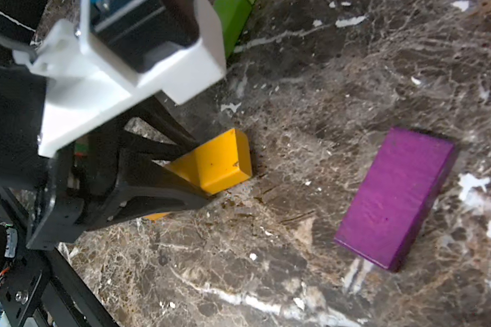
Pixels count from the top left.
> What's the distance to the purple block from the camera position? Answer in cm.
16.2 centimetres
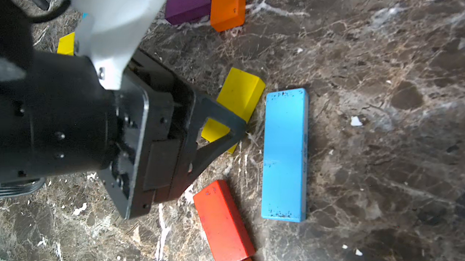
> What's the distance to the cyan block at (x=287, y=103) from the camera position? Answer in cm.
17.7 centimetres
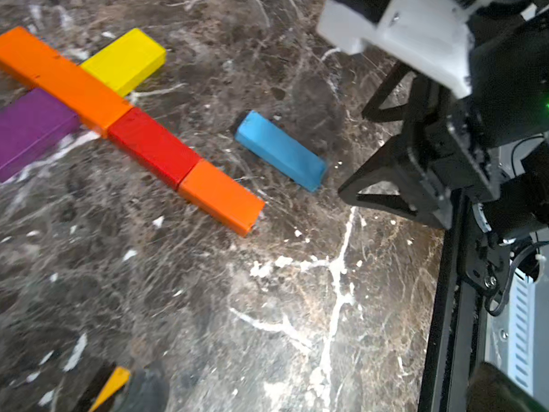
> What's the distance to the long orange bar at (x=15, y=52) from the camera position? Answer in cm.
21.1 centimetres
